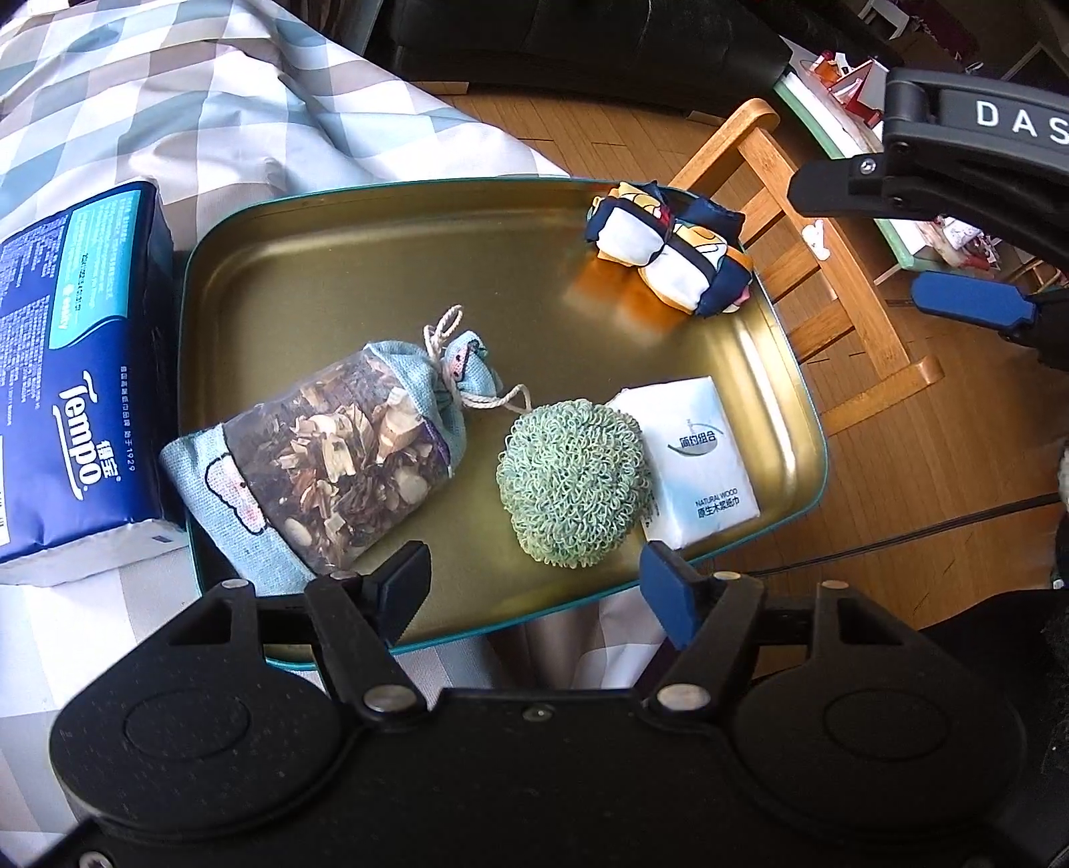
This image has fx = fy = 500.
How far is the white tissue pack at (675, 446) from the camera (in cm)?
22.5
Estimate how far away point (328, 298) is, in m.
0.217
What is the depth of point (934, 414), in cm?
108.7
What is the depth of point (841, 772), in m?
0.041
